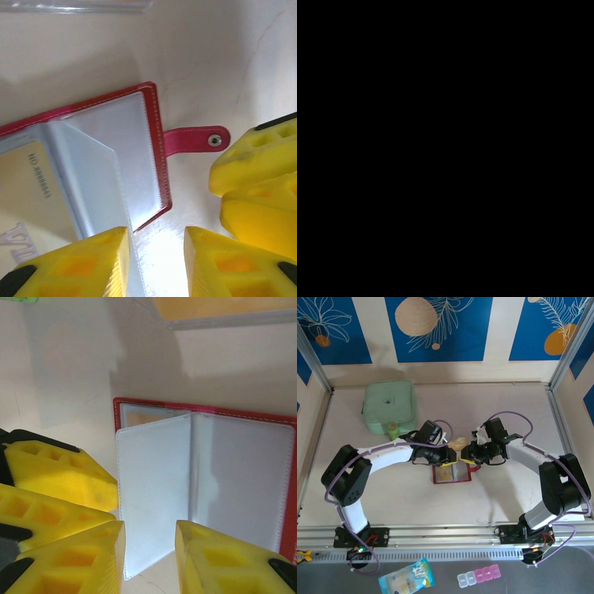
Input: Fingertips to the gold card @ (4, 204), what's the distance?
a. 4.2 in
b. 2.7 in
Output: b
